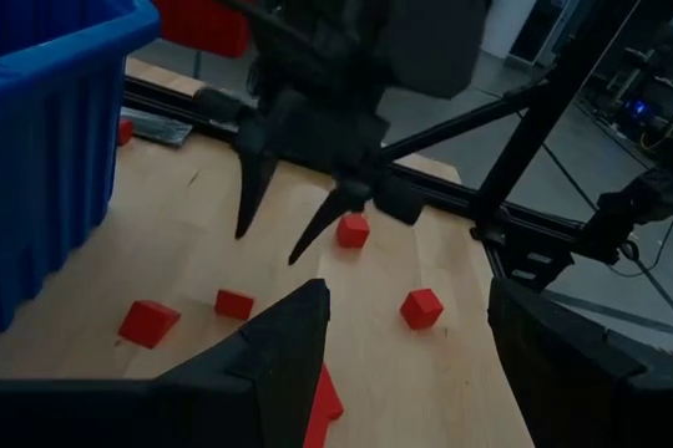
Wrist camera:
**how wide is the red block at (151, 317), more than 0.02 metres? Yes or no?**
Yes

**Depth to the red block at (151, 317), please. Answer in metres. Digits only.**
0.320

